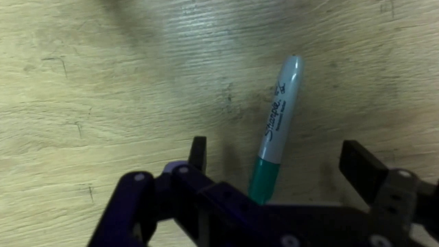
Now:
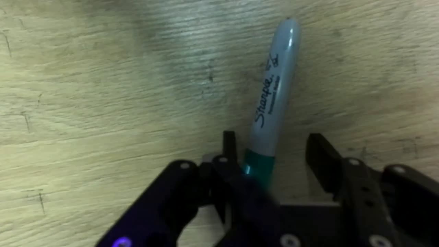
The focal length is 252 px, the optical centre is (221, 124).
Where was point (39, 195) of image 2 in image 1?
[89, 188]
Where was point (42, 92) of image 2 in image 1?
[92, 106]
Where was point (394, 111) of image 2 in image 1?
[377, 128]
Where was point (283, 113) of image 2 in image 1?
[287, 130]
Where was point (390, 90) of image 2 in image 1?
[375, 111]
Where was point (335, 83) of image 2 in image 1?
[331, 104]
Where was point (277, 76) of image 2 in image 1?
[284, 101]
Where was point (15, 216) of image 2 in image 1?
[69, 204]
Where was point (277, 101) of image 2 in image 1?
[283, 120]
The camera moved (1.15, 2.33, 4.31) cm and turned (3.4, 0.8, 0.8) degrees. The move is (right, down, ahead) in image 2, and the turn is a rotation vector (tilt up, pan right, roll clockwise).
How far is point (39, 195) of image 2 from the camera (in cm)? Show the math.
Same point in image 1: (89, 188)
Lens distortion: small
Without the rotation = (89, 188) rotated by (-3.4, -0.8, -0.8) degrees = (83, 207)
Shift in x = 83 - 39 = 44 px
Pixels from centre = 83 - 221 = -138 px
Depth = (focal length · move right - pixels from centre · move ahead) / shift = (252 · 1.15 - (-138) · 4.31) / 44 = (289.8 - (-594.78)) / 44 = 884.58 / 44 = 20.1 cm
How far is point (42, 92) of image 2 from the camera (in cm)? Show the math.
Same point in image 1: (92, 106)
Lens distortion: small
Without the rotation = (92, 106) rotated by (-3.4, -0.8, -0.8) degrees = (88, 123)
Shift in x = 88 - 42 = 46 px
Pixels from centre = 88 - 221 = -133 px
Depth = (focal length · move right - pixels from centre · move ahead) / shift = (252 · 1.15 - (-133) · 4.31) / 46 = (289.8 - (-573.23)) / 46 = 863.03 / 46 = 18.8 cm
